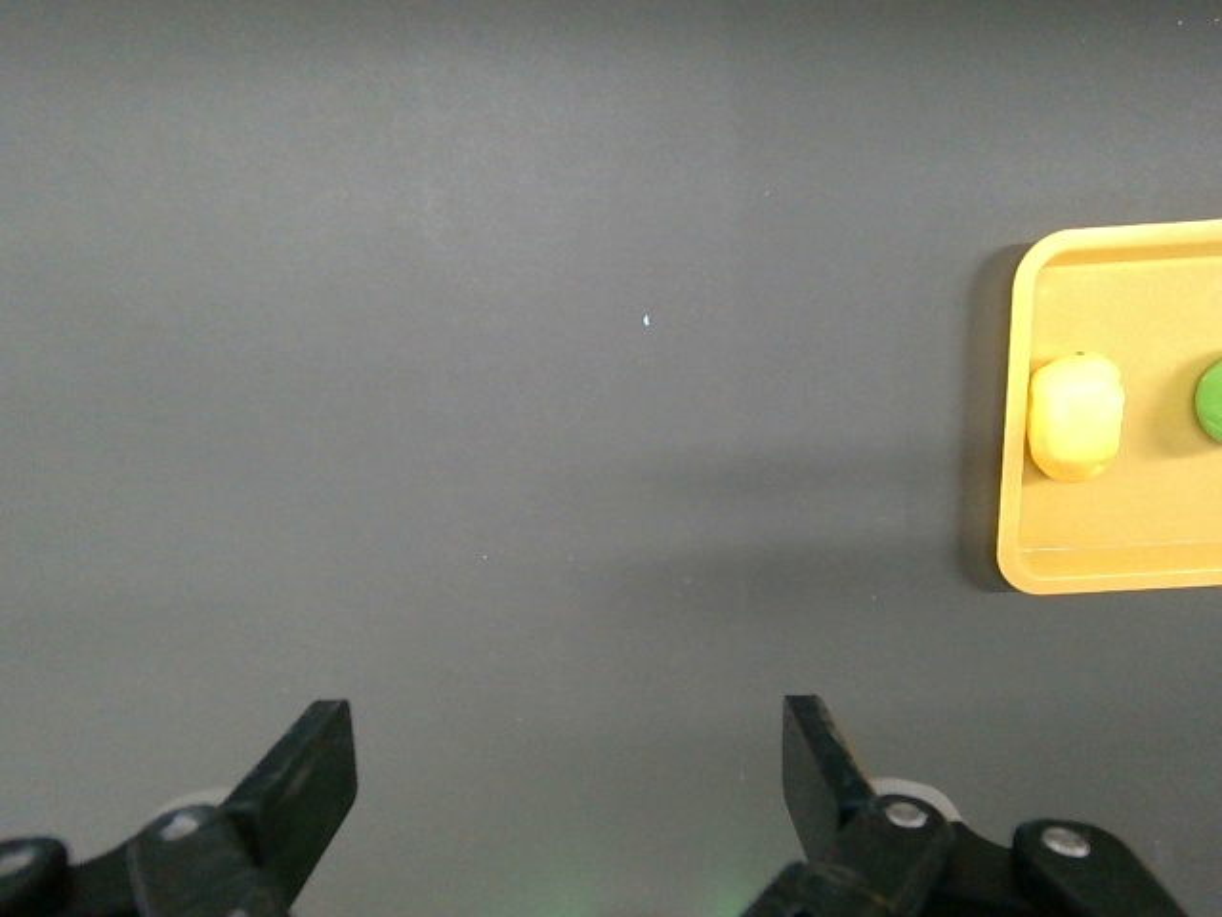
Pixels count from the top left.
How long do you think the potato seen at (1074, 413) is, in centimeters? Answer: 8.8cm
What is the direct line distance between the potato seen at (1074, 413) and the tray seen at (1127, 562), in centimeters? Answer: 14.8cm
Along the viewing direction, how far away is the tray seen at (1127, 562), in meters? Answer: 0.562m
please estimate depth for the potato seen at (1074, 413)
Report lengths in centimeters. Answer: 50.1cm
